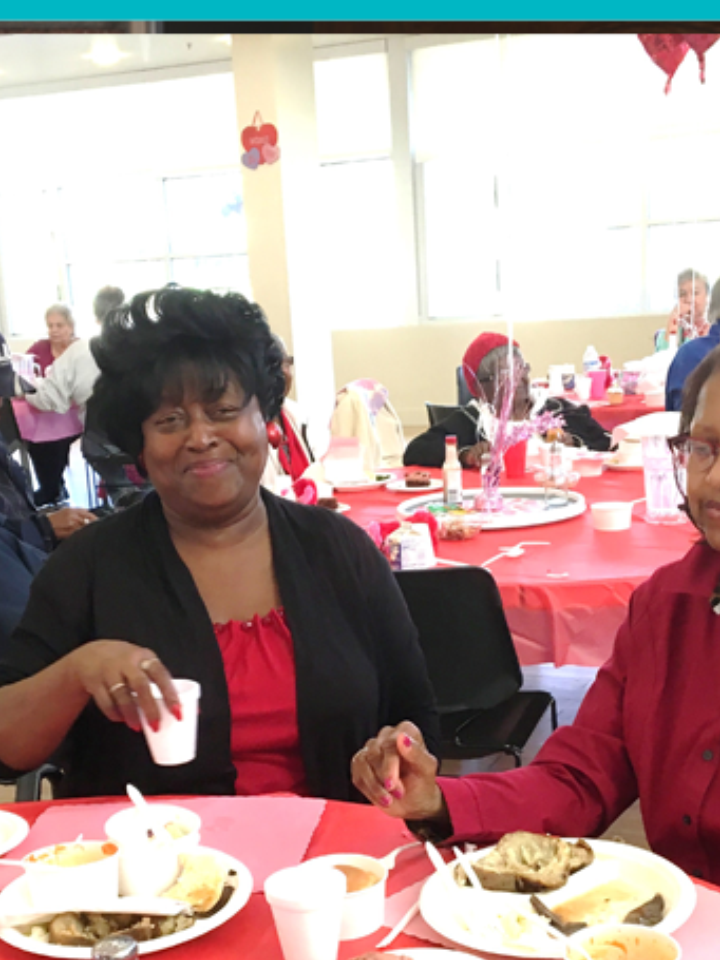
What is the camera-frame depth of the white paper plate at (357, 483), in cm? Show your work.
Opposite edges: (334, 489), (390, 478)
Physical size across the line of sight ≈ 21.9 cm
Apparent size = √((390 - 334)² + (489 - 478)²) = 57 px
Focal length ≈ 1140 px
Distance = focal length · physical size / apparent size = 1140 · 21.9 / 57 = 438.0 cm
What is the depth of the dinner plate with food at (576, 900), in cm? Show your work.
Opposite edges: (428, 924), (689, 878)
Physical size across the line of sight ≈ 30.1 cm
Apparent size = √((689 - 428)² + (924 - 878)²) = 265 px
Distance = focal length · physical size / apparent size = 1140 · 30.1 / 265 = 129.5 cm
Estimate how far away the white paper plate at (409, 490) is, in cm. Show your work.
Opposite edges: (384, 485), (441, 487)
Physical size across the line of sight ≈ 21.1 cm
Apparent size = √((441 - 384)² + (487 - 485)²) = 57 px
Distance = focal length · physical size / apparent size = 1140 · 21.1 / 57 = 422.0 cm
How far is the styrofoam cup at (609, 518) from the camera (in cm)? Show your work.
Opposite edges: (590, 516), (632, 516)
Physical size across the line of sight ≈ 12.4 cm
Apparent size = 632 - 590 = 42 px
Distance = focal length · physical size / apparent size = 1140 · 12.4 / 42 = 336.6 cm
